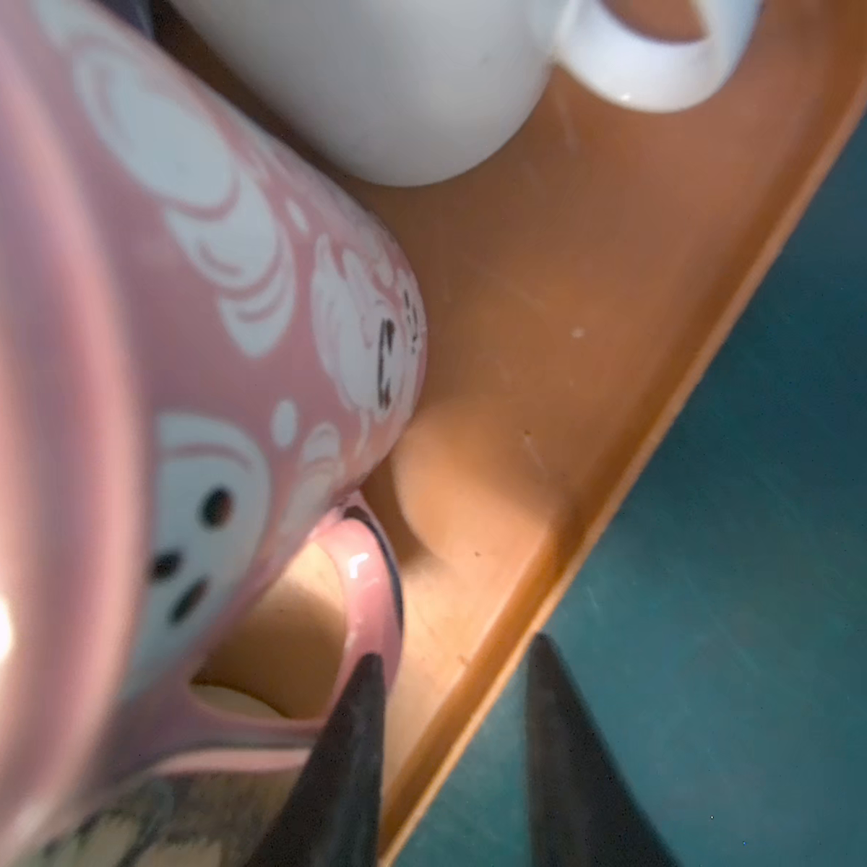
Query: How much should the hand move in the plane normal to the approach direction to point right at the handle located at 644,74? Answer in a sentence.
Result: The sideways and vertical offset from the gripper's axis to the handle located at 644,74 is 4.7 cm right and 10.1 cm up.
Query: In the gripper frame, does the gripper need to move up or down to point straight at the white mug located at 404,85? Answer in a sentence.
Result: In the gripper's own frame, pointing straight at the white mug located at 404,85 requires the gripper to move up.
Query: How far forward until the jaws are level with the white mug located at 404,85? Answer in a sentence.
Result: Along the gripper's pointing direction, the white mug located at 404,85 lies ahead of the fingertips by 4.0 cm.
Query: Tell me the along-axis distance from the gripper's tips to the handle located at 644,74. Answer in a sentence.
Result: Projected onto the approach axis, the distance from the fingertips to the handle located at 644,74 comes to 6.9 cm.
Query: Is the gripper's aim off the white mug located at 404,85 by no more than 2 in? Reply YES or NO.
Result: NO
